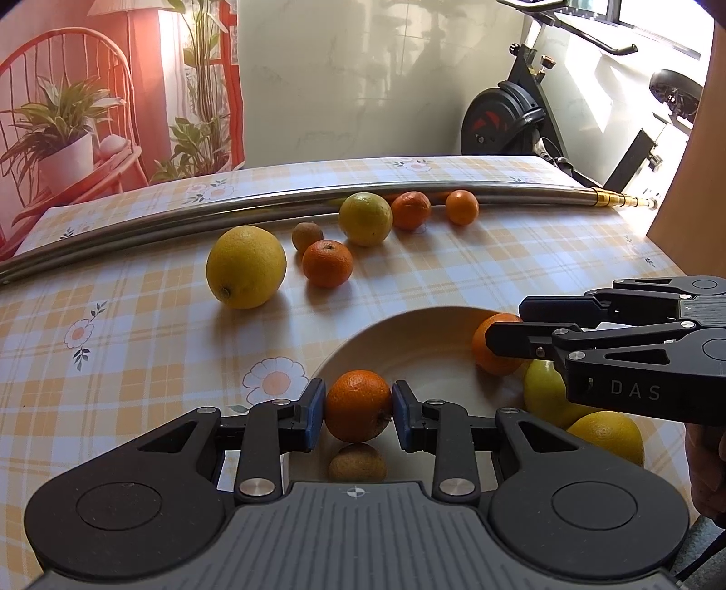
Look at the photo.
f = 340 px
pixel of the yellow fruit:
606,439
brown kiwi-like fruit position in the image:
308,236
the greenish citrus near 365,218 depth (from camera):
27.2 cm
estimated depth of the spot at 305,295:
25.3 cm
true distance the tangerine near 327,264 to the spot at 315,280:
1.5 cm
